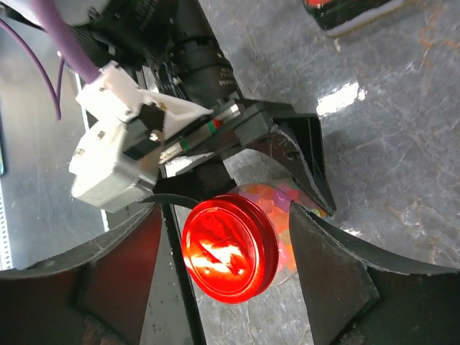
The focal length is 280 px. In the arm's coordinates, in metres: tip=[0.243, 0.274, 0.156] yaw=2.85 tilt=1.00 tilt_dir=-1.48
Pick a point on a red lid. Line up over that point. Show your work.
Red lid: pixel (228, 237)
Where the gripper would land: (235, 210)
Offset right in the picture ≈ -0.005 m
Offset up in the picture ≈ -0.016 m
Picture right, in the arm's axes = (cos(yaw), sin(yaw)) = (cos(2.85), sin(2.85)) = (-0.958, 0.287)
Picture up, in the arm's axes = (-sin(yaw), cos(yaw)) = (-0.287, -0.958)
Move = offset right * picture right + offset up * picture up = -0.005 * (-0.958, 0.287) + (-0.016) * (-0.287, -0.958) = (0.009, 0.014) m
Goal = tip + move = (0.243, 0.274) + (0.009, 0.014) = (0.252, 0.288) m
Distance to move = sqrt(0.009^2 + 0.014^2) = 0.017 m
Lined up to begin with (within 0.02 m)? 0.017 < 0.02, so yes
